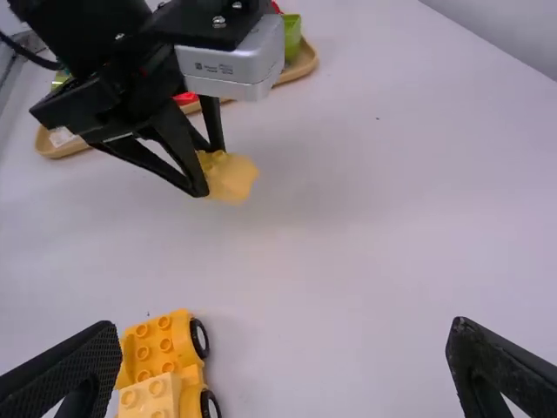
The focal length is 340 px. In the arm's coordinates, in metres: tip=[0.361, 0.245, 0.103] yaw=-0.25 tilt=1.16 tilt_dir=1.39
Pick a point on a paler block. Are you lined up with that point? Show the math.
Paler block: at (150, 398)
Spot straight below the gripper: below the picture
Offset right in the picture ≈ -0.092 m
Offset up in the picture ≈ 0.009 m
Picture right, in the arm's axes = (cos(yaw), sin(yaw)) = (cos(-0.25), sin(-0.25)) = (0.969, -0.247)
Picture up, in the arm's axes = (-sin(yaw), cos(yaw)) = (0.247, 0.969)
Move = offset right × picture right + offset up × picture up = -0.092 × (0.969, -0.247) + 0.009 × (0.247, 0.969) = (-0.087, 0.031) m
New position = tip + move = (0.361, 0.245) + (-0.087, 0.031) = (0.274, 0.276) m
Distance to move = √((-0.087)² + 0.031²) = 0.092 m
Lined up (within 0.02 m)? 0.092 ≥ 0.02, so no
